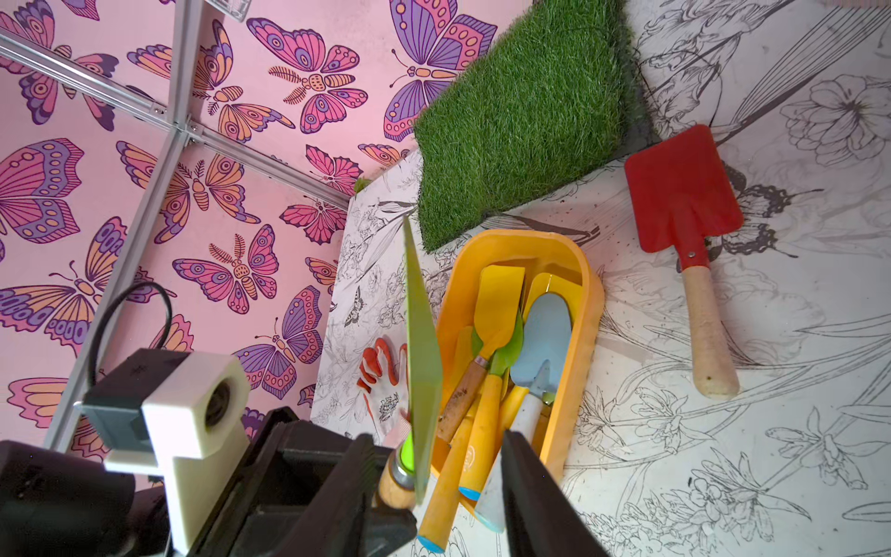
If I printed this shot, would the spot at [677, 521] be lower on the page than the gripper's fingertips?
Yes.

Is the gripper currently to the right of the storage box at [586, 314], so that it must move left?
No

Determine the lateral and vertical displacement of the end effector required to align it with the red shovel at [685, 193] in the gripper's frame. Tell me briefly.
0.205 m to the right and 0.027 m up.

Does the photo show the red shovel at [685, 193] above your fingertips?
Yes.

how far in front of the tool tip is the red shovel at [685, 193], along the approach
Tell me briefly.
Roughly 0.200 m.

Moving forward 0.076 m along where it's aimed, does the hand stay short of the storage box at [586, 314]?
Yes

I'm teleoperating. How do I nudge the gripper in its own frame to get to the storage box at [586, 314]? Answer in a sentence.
You'd move 0.117 m to the right, 0.051 m down and 0.148 m forward.

